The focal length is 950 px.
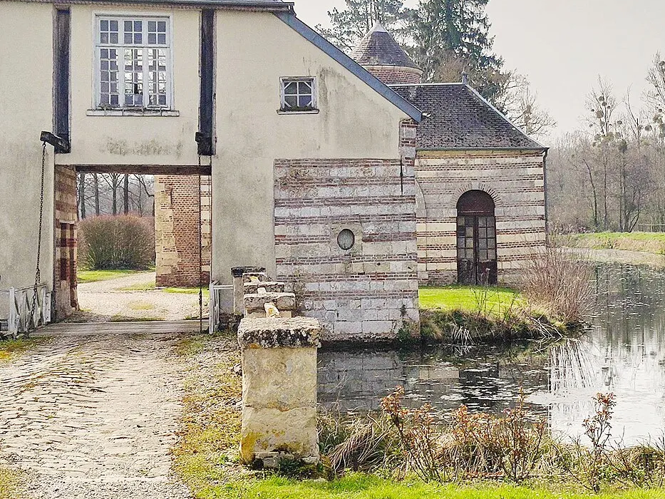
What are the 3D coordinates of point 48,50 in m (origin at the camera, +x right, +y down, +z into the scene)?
(-4.55, -3.22, 15.52)

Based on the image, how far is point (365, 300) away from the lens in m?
16.3

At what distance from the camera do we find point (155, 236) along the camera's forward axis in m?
29.8

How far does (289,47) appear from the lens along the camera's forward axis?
51.9ft

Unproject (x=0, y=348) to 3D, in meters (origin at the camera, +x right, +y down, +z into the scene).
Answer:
(-4.55, 1.33, 13.59)

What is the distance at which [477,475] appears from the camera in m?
7.89

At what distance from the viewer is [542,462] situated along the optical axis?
886cm

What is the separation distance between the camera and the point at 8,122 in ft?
51.0

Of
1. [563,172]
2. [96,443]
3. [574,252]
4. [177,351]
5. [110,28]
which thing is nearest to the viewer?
[96,443]

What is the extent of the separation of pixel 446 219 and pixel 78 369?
14.8m

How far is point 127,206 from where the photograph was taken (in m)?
41.5

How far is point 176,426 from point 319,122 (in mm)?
8201

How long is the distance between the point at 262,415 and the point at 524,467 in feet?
7.89

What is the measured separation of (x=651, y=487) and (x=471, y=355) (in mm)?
8782

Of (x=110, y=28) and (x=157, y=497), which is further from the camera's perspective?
(x=110, y=28)

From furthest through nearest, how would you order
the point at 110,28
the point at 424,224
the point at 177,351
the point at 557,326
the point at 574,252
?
the point at 574,252 > the point at 424,224 > the point at 557,326 > the point at 110,28 > the point at 177,351

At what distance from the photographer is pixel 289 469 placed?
7.05 metres

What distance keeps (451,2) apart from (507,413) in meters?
38.1

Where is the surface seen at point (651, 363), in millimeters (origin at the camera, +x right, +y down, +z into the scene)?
(5532, 1981, 16179)

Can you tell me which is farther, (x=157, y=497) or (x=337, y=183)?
(x=337, y=183)

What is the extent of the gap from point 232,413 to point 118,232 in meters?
24.4

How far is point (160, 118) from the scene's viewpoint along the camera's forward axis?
15783 millimetres

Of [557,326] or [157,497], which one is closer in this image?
[157,497]
